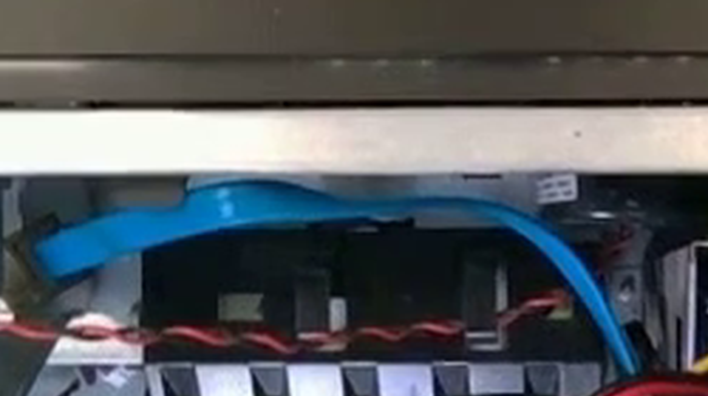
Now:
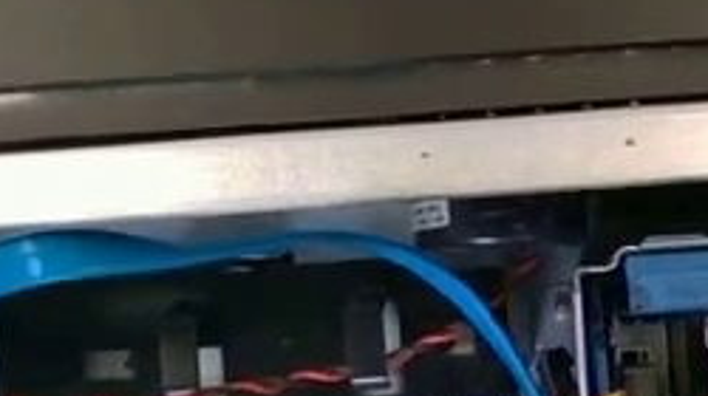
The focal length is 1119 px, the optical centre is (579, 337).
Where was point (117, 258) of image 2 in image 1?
[298, 208]
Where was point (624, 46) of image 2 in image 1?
out of view
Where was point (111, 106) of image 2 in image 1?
[314, 75]
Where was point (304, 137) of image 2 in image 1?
[476, 113]
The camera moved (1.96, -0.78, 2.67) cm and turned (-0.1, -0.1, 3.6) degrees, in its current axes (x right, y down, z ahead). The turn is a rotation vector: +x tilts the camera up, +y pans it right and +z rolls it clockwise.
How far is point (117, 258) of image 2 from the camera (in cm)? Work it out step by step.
Match in image 1: (298, 208)
Lens distortion: small
Corrected for the turn = (298, 208) rotated by (0.1, 0.1, -3.6) degrees = (292, 224)
Parallax in x = 292 − 117 = 175 px
Pixels from centre = 292 − 579 = -287 px
Depth = (focal length × move right − pixels from centre × move ahead) ÷ parallax = (1119 × 1.96 − (-287) × 2.67) ÷ 175 = (2193.24 − (-766.29)) ÷ 175 = 2959.53 ÷ 175 = 16.9 cm
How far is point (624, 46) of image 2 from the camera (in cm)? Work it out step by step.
Match in image 1: out of view, so can't triangulate
Depth ≈ 15.4 cm
